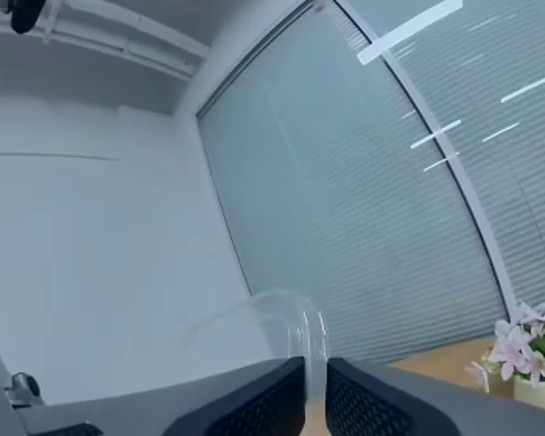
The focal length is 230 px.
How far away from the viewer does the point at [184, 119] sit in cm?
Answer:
154.4
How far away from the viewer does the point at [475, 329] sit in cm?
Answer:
51.8
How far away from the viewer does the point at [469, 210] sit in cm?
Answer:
56.3
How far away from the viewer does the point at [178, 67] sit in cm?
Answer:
140.4
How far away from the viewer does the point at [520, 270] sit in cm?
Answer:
44.7
